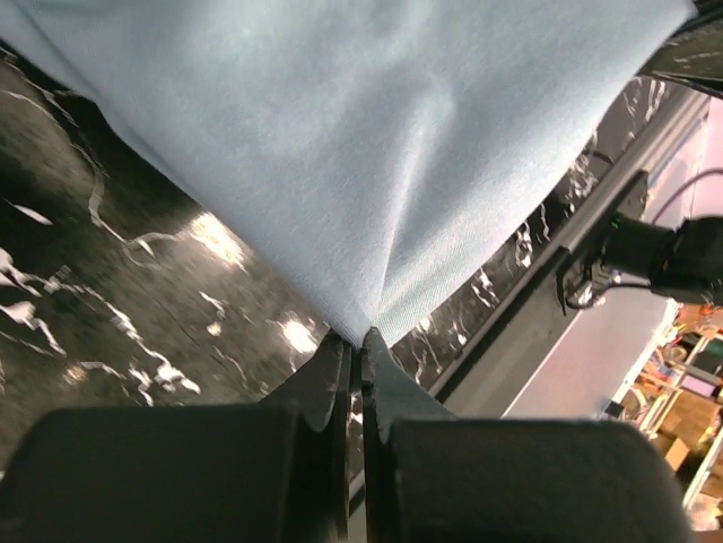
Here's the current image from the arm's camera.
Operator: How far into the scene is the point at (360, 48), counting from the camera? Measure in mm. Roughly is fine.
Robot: About 174 millimetres.
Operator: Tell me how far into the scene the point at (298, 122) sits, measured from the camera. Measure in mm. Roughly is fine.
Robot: About 161 millimetres.
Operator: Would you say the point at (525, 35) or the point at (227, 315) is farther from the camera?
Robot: The point at (227, 315).
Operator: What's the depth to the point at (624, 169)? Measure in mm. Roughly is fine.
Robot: About 513 millimetres.
